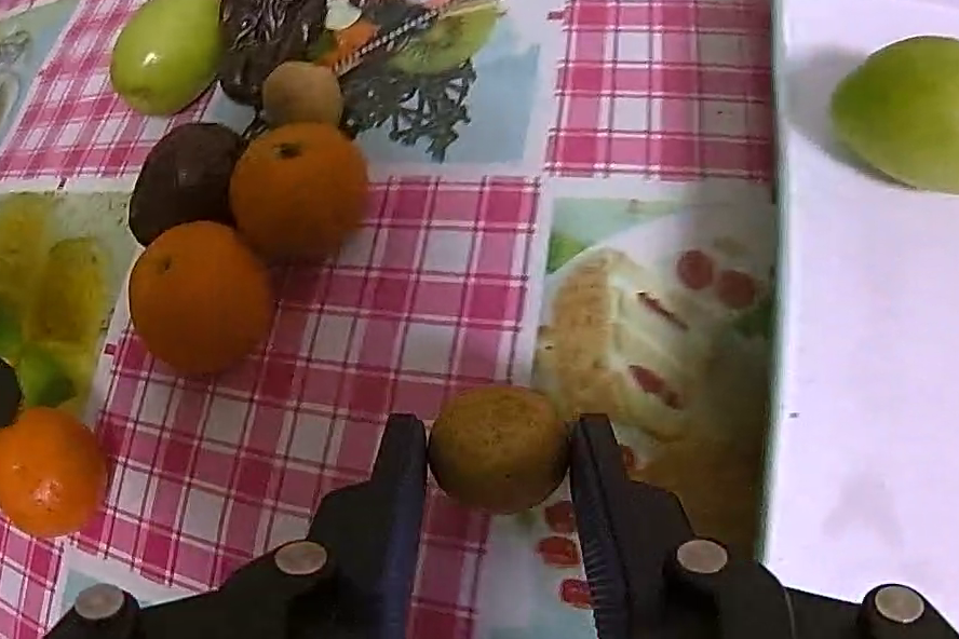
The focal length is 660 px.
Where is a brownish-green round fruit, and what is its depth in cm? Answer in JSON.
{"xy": [495, 450], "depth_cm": 11.3}
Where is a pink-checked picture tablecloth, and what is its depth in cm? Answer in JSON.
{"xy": [471, 214], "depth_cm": 17.2}
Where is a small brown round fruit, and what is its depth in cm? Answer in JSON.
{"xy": [299, 96], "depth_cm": 18.2}
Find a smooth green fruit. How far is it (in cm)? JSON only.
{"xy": [931, 128], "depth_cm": 12.2}
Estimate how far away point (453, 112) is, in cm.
18.9
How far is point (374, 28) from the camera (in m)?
0.212
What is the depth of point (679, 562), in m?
0.076
